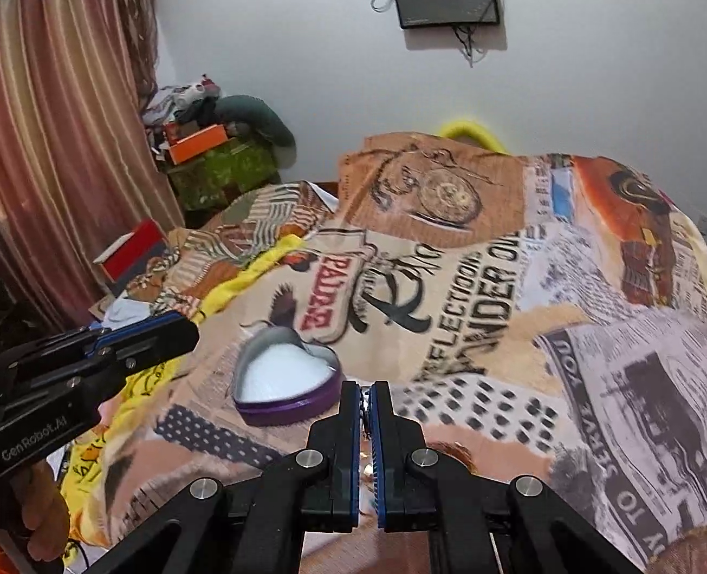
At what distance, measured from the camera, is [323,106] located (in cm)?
148.9

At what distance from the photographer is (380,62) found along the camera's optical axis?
123.1 cm

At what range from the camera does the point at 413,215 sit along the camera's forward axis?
59.2 centimetres

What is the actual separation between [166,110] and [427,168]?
1.67 meters

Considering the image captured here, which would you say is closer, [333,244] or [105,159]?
[333,244]

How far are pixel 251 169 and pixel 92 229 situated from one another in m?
0.93

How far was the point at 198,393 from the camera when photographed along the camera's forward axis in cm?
31.4

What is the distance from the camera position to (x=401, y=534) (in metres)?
0.15

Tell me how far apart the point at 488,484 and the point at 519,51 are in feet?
4.75

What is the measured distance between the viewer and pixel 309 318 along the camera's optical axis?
380 millimetres

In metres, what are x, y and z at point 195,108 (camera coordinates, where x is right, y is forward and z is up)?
(-0.760, 1.324, 0.875)

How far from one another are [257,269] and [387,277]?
0.916 ft

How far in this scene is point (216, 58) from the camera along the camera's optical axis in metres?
1.49

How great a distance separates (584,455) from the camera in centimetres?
17.0

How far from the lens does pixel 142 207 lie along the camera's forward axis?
1.56m

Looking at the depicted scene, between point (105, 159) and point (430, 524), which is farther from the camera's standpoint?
point (105, 159)

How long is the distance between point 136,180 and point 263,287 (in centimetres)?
164.7

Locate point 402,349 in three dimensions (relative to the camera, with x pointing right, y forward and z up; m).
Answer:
(0.047, 0.319, -0.060)

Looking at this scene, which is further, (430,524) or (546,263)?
(546,263)

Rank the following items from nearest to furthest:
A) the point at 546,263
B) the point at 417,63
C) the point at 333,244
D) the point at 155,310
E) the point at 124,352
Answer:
the point at 124,352 → the point at 546,263 → the point at 333,244 → the point at 155,310 → the point at 417,63

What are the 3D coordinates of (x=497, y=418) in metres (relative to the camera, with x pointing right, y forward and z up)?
(0.101, 0.207, -0.091)

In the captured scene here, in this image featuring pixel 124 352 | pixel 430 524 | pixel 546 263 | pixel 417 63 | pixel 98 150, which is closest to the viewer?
pixel 430 524
